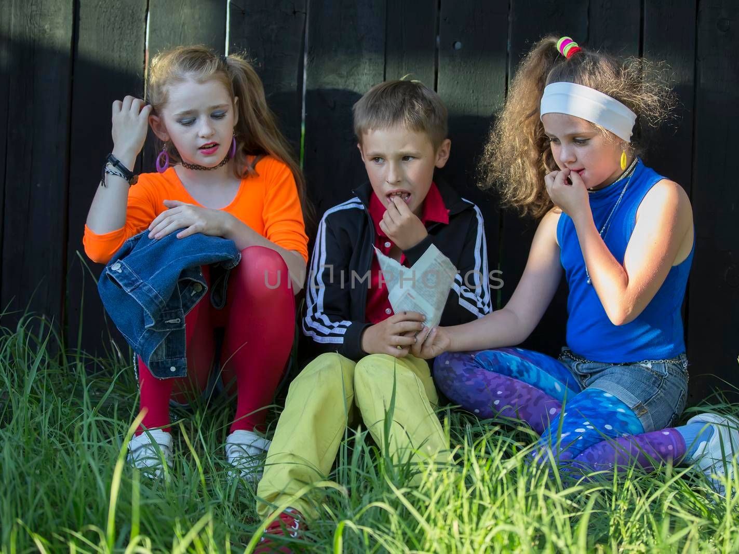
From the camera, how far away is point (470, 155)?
2760mm

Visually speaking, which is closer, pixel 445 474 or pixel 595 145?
pixel 445 474

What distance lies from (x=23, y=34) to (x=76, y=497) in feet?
6.07

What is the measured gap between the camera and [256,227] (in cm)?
248

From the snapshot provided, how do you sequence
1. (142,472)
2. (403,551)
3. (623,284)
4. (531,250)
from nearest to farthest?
(403,551) < (142,472) < (623,284) < (531,250)

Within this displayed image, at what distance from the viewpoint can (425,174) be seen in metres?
2.46

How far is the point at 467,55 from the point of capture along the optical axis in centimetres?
273

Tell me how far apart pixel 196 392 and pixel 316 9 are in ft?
4.57

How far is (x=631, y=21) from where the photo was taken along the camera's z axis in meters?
2.70

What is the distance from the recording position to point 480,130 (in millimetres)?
2750

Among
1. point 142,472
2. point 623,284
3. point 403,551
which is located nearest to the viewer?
point 403,551

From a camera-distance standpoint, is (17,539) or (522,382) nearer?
(17,539)

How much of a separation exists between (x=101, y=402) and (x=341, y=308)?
75 centimetres

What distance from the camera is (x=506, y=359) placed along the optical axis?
234cm

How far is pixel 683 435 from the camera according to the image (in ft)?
6.75

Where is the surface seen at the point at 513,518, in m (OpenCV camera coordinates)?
(0.26, 0.44, 1.41)

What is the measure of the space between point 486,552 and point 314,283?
3.97ft

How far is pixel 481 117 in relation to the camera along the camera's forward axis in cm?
275

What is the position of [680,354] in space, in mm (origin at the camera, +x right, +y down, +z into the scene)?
(946, 236, 2342)

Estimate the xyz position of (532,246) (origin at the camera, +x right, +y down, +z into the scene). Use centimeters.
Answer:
(54, -10, 258)

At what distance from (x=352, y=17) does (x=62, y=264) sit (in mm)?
1351

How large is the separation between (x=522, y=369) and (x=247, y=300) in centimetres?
84

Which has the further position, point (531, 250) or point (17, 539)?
point (531, 250)
